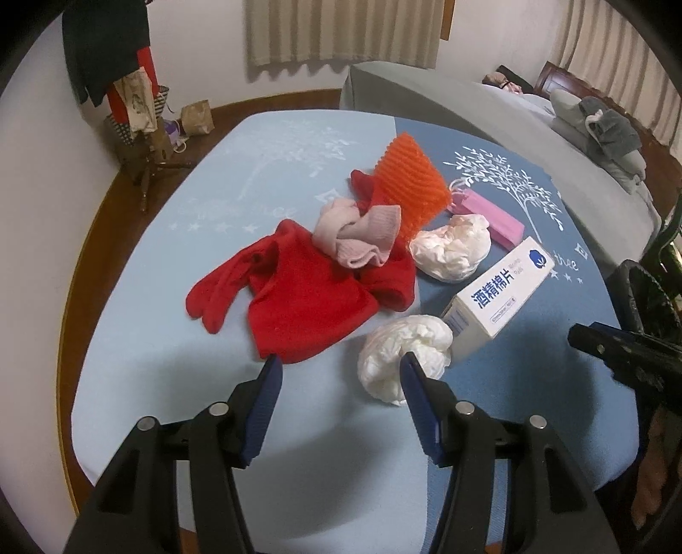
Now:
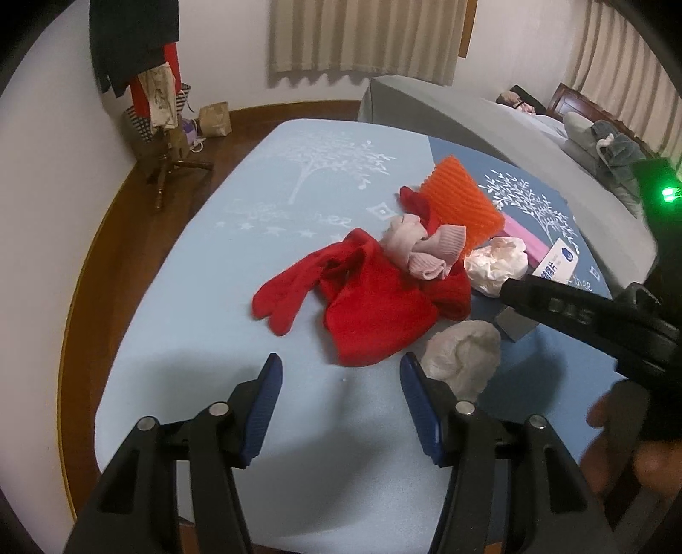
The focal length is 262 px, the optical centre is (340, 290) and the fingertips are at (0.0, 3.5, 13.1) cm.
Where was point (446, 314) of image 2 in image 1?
[386, 304]
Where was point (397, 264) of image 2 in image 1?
[327, 253]
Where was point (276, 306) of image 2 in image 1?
[207, 304]
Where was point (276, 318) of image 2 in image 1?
[207, 317]
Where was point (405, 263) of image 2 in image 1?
[333, 252]
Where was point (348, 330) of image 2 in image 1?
[273, 326]
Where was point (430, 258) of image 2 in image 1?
[359, 243]
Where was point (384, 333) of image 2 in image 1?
[314, 327]
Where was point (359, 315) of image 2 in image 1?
[285, 309]
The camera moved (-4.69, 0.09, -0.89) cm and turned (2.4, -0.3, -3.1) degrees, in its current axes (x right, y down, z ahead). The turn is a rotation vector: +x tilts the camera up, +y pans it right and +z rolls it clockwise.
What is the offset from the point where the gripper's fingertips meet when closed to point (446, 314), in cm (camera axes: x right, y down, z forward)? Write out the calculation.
Match in image 1: (386, 304)
Lens distortion: too large to triangulate
Estimated depth ≈ 18.3 cm
Right of the camera ≈ 7.9 cm
Down from the camera ≈ 1.8 cm
From the fingertips = (right, down, depth) - fingertips = (7.9, 1.8, 18.3) - (0.0, 3.5, 13.1) = (7.9, -1.7, 5.2) cm
Between the fingers? no
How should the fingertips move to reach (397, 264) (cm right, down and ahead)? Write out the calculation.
Match in image 1: (327, 253)
Lens distortion: small
Corrected for the turn = (327, 253) rotated by (-2.4, 0.3, 3.1) degrees = (330, 264)
Shift in x = 330 - 397 = -67 px
Pixels from centre = 330 - 340 = -10 px
Depth = (focal length * move right - pixels from centre * move ahead) / shift = (262 * (-4.69) - (-10) * (-0.89)) / (-67) = (-1228.78 - 8.9) / (-67) = -1237.68 / (-67) = 18.5 cm
Right of the camera = (x - centre x) * depth / focal length = (397 - 340) * 18.5 / 262 = 4.0 cm
Down from the camera = (y - centre y) * depth / focal length = (264 - 290) * 18.5 / 262 = -1.8 cm
From the fingertips = (right, down, depth) - fingertips = (4.0, -1.8, 18.5) - (0.0, 3.5, 13.1) = (4.0, -5.3, 5.4) cm
Between the fingers? no
